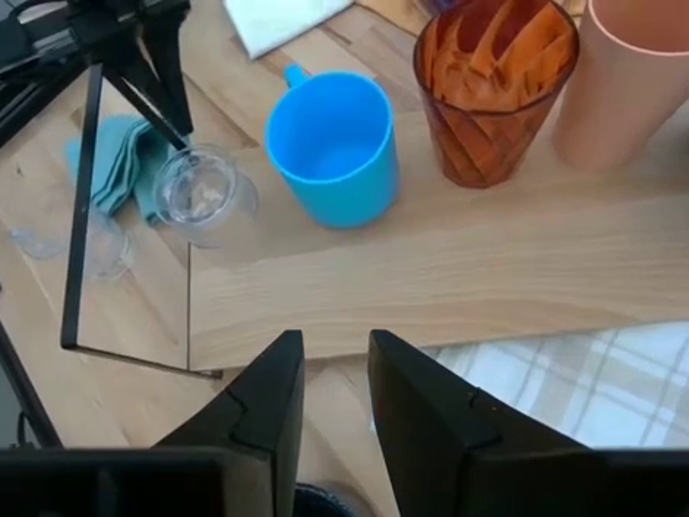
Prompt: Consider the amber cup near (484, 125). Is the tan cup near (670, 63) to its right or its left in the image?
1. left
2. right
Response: 2

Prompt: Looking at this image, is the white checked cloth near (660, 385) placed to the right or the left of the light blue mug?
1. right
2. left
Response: 1

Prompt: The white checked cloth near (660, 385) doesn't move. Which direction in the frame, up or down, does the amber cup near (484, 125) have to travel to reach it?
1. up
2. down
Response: 2

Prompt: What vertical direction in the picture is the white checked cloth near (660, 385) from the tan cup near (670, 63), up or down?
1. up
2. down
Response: 2

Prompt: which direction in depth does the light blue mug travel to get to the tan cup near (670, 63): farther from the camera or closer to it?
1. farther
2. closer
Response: 2

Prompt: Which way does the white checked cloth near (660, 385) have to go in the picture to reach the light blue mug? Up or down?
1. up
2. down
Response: 1

